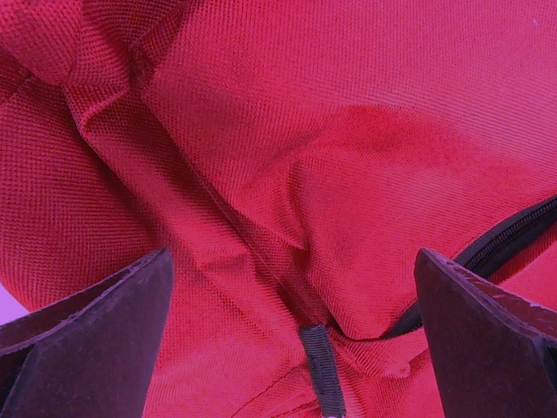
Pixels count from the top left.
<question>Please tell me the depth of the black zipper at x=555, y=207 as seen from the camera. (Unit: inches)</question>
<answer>7.7 inches</answer>
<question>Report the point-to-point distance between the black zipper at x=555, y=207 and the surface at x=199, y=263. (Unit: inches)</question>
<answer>6.5 inches</answer>
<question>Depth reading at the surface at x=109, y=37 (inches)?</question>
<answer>4.4 inches</answer>
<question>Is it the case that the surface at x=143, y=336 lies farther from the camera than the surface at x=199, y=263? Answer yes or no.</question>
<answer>no</answer>
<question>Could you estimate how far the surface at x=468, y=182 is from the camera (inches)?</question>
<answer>6.6 inches</answer>
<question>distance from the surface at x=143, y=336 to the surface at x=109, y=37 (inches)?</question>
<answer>3.2 inches</answer>
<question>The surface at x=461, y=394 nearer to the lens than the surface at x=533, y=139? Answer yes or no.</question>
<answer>yes</answer>
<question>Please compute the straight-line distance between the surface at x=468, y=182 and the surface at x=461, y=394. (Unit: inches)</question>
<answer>3.6 inches</answer>
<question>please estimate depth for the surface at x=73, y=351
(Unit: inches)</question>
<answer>3.3 inches</answer>
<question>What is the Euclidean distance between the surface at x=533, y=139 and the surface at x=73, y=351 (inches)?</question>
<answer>6.9 inches</answer>
